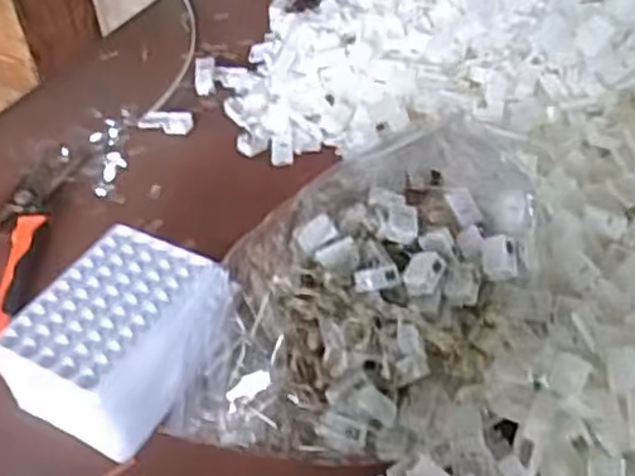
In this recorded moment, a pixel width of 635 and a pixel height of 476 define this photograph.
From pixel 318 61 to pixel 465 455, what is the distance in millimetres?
385

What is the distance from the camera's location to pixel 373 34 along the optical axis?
2.216ft

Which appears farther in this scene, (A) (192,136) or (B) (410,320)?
(A) (192,136)

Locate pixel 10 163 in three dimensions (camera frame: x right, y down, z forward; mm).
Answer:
(-284, -69, 723)

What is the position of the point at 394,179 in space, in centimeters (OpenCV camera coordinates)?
(6.6, -5.0, 66.8)

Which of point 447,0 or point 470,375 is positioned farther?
point 447,0

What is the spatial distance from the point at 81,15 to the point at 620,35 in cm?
119.2

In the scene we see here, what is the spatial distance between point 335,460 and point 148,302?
0.506 ft

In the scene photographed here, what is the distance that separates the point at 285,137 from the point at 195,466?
0.321m

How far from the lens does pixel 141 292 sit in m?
0.511

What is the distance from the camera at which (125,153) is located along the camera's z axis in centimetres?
72.7

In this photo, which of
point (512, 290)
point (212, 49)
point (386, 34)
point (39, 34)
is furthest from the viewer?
point (39, 34)

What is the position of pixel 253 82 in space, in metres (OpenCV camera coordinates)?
(-0.063, -0.153, 0.770)

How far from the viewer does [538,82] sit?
590mm

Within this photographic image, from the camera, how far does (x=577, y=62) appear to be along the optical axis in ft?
1.873

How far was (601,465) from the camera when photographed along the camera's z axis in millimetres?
426

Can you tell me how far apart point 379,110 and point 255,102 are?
0.133 meters

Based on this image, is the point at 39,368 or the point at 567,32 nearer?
the point at 39,368

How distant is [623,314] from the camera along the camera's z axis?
0.483 metres

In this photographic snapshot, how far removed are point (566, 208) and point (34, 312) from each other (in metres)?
0.356

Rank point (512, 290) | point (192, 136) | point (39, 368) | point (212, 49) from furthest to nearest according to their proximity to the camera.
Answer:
point (212, 49)
point (192, 136)
point (512, 290)
point (39, 368)

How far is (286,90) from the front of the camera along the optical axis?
0.714 meters

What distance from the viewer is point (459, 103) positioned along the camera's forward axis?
0.655m
